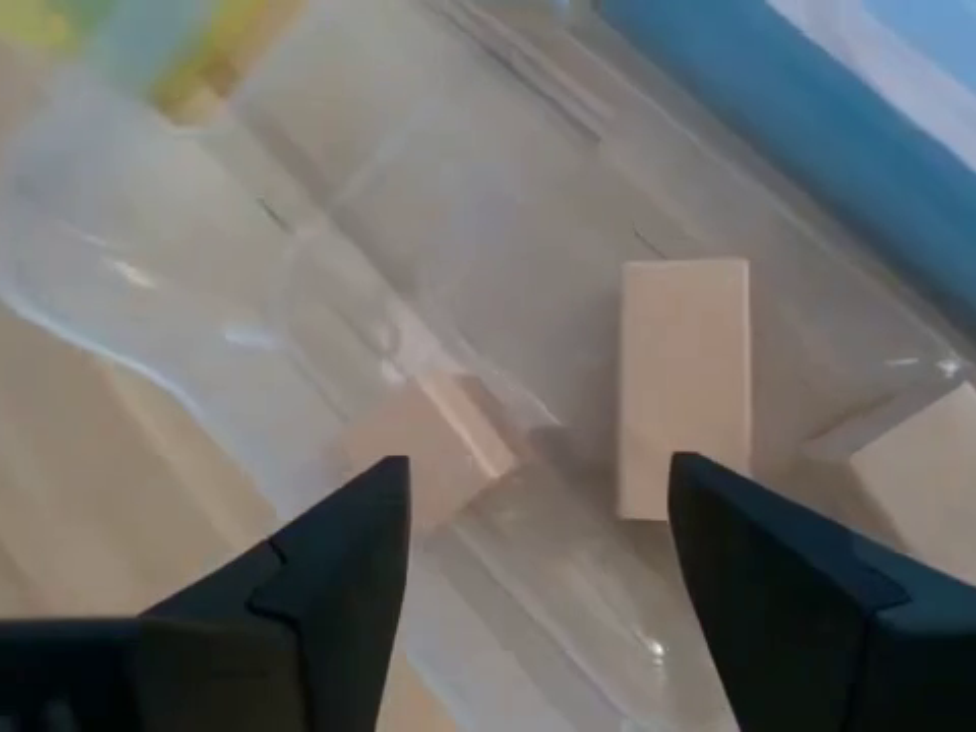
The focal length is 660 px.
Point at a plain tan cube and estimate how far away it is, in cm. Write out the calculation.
Position in the image: (686, 308)
Opposite edges: (621, 389), (751, 389)
Span in pixels = 751 - 621 = 130 px
True span ~ 2.9 cm
Depth = focal length * true span / span in pixels = 660 * 2.9 / 130 = 14.7 cm
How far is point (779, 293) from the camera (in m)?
0.170
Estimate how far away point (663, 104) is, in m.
0.179
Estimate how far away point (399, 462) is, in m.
0.103
